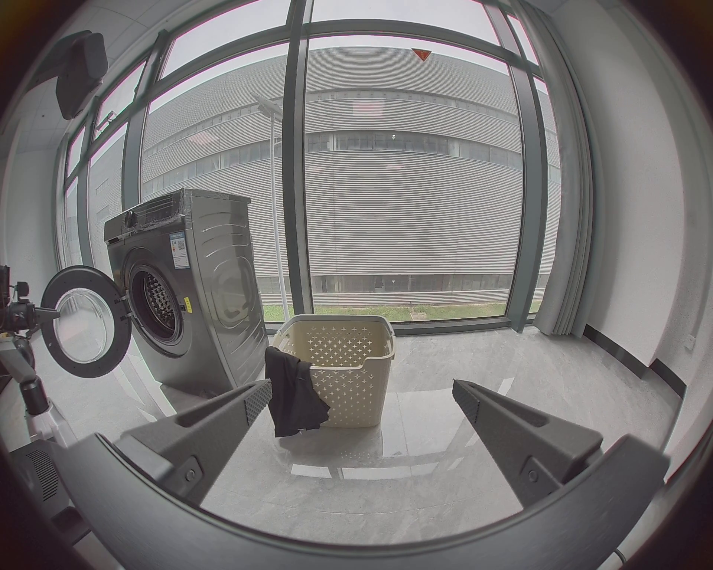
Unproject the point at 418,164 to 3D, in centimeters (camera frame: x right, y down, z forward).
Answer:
(34.6, -67.3, 94.0)

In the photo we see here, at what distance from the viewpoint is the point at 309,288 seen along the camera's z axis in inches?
45.23

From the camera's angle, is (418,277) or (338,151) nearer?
(338,151)

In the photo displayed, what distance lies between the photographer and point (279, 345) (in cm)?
60.7

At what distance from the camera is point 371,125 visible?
86.5 cm

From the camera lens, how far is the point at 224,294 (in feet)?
2.04

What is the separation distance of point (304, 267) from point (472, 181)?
1.12 meters

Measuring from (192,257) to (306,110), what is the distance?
0.99 m

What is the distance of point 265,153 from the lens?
2.985 feet

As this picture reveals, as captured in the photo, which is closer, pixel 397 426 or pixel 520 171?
pixel 397 426

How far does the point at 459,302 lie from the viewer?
1216 mm

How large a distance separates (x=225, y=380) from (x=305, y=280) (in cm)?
65.7

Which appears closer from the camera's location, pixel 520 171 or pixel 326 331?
pixel 326 331

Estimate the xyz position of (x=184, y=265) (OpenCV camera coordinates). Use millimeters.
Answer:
(-516, -59, 460)

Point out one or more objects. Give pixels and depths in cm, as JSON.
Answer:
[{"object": "washer", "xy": [215, 281], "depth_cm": 57.2}]

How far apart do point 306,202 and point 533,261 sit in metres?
1.45

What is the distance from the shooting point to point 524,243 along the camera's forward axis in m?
1.03

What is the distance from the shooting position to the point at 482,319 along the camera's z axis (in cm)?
124.4
